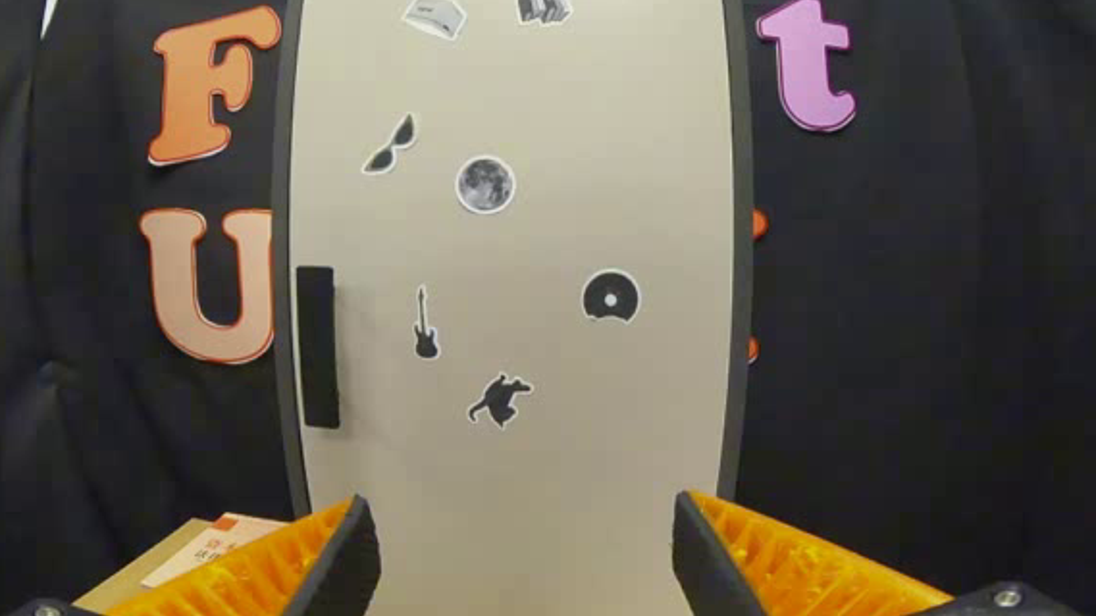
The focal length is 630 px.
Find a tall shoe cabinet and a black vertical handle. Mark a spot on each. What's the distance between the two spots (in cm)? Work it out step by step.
Tall shoe cabinet: at (519, 104), depth ≈ 44.3 cm
Black vertical handle: at (316, 345), depth ≈ 45.5 cm
Offset across the image ≈ 25.4 cm
Depth offset = 45.5 - 44.3 = 1.2 cm
Straight-line distance = sqrt(offset across the image^2 + depth offset^2) = sqrt(25.4^2 + 1.2^2) = 25.4 cm
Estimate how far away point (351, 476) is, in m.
0.471
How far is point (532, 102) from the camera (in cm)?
44.2
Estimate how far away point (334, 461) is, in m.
0.472
